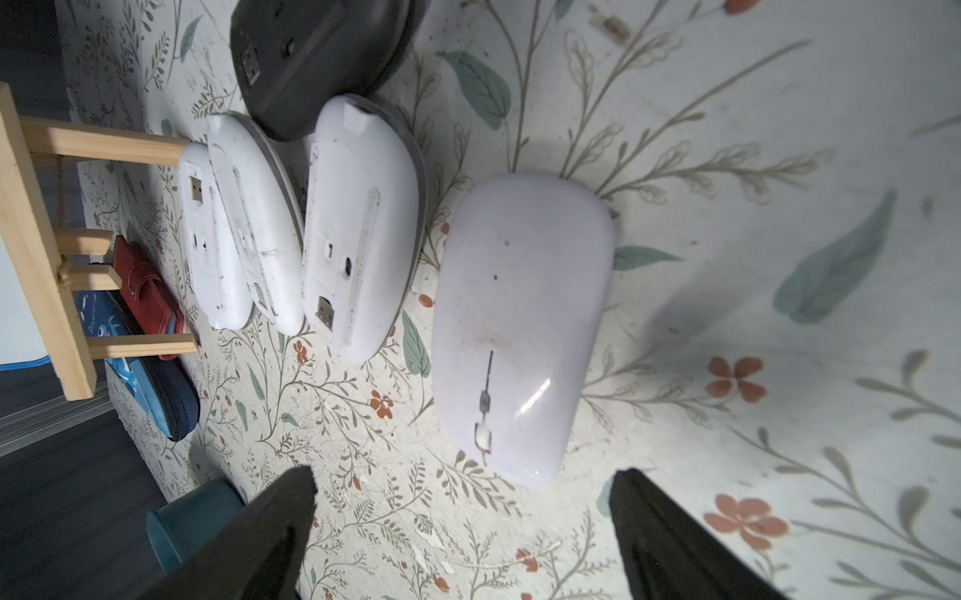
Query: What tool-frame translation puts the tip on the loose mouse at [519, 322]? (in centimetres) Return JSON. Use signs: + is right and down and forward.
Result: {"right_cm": 1.6, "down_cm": -3.3, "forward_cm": 2.9}
